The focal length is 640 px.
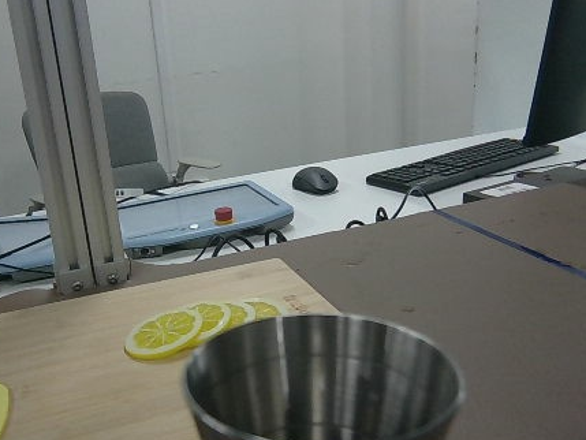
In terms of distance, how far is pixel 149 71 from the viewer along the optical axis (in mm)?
2468

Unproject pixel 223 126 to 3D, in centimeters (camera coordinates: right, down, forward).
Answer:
(-29.3, -39.2, 266.6)

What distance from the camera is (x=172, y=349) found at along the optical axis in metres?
0.434

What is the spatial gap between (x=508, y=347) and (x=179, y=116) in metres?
2.253

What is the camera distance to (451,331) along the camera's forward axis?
489 millimetres

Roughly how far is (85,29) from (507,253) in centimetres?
44.1

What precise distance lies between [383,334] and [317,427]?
26mm

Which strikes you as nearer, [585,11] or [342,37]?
[585,11]

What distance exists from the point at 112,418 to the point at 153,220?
68.2cm

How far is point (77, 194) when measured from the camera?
557mm

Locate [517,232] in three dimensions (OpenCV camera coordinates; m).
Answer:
(0.236, 0.014, 0.683)

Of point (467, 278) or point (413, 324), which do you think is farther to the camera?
point (467, 278)

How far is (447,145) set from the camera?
154.1 cm

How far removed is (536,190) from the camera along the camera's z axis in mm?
822

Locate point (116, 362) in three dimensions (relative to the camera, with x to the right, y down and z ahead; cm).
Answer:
(-12.2, 9.9, 43.4)

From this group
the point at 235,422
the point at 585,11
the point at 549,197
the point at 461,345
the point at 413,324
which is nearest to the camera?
the point at 235,422

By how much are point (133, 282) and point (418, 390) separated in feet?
1.646

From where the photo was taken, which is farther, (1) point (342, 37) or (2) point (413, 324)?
(1) point (342, 37)

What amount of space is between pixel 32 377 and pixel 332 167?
1.061 meters

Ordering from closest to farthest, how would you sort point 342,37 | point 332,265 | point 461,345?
point 461,345, point 332,265, point 342,37

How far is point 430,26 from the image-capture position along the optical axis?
2444 mm

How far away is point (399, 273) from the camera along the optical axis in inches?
23.54

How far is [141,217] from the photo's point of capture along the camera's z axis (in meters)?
1.054
